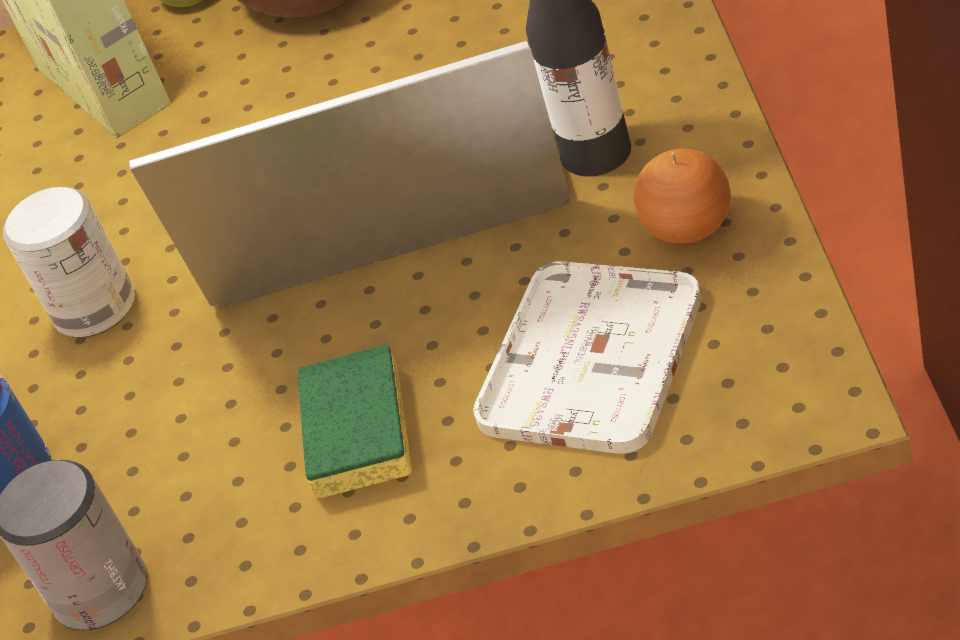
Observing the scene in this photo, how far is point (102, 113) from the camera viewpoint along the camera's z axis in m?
1.739

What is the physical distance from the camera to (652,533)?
1.318 meters

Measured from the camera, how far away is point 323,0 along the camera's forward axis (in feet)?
5.773

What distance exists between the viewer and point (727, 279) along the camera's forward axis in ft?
4.717

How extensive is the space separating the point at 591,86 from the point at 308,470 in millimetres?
386

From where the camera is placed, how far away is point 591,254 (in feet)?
4.897

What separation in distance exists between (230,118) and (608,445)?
1.894 ft

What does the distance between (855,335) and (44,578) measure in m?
0.603

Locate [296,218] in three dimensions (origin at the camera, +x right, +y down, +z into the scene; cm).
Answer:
(-14.4, -8.0, 147.7)

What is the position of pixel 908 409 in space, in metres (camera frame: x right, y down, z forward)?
(0.568, 0.119, 2.490)

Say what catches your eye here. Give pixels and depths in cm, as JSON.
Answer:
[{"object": "sponge", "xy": [353, 422], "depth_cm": 138.8}]

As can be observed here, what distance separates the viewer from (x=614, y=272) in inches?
57.44

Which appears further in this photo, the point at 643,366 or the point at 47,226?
the point at 47,226

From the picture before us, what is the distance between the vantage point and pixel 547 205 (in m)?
1.532

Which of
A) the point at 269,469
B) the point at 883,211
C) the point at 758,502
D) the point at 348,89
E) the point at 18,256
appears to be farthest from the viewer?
the point at 883,211

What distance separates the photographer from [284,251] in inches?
59.35

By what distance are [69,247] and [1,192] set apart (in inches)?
10.69

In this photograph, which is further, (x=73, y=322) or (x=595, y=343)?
(x=73, y=322)
